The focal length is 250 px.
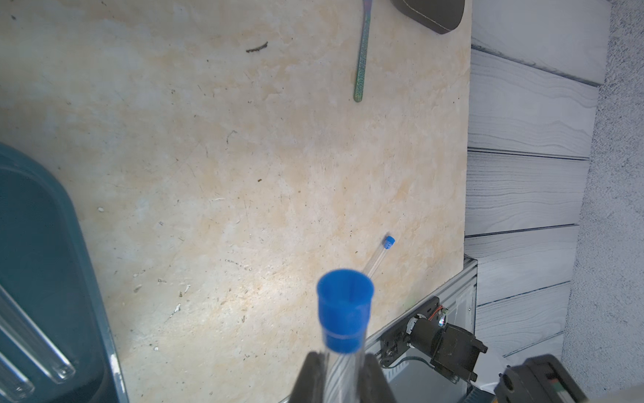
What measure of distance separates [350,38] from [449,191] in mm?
379

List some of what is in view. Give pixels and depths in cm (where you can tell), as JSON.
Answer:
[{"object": "blue cap", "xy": [344, 311]}, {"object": "teal flat utensil", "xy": [364, 52], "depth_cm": 38.2}]

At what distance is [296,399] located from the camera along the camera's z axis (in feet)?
0.212

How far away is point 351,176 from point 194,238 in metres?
0.235

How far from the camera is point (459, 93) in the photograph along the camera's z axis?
0.548 m

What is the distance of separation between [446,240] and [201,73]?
0.570 metres

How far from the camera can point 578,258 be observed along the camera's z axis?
51.9 centimetres

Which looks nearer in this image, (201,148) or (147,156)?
(147,156)

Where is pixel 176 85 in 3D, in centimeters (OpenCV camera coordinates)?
(-14.1, -10.3, 25.5)

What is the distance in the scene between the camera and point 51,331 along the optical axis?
0.212 m

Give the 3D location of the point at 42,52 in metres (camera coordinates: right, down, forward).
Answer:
(-0.211, -0.104, 0.206)

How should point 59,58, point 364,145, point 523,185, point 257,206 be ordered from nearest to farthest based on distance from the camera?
point 59,58, point 257,206, point 364,145, point 523,185

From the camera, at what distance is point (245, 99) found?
0.292m

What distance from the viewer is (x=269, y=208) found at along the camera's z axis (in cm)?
31.9

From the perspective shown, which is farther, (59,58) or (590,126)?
(590,126)

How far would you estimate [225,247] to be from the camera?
0.291m

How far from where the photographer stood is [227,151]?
0.285 metres

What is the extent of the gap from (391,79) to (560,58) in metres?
0.380
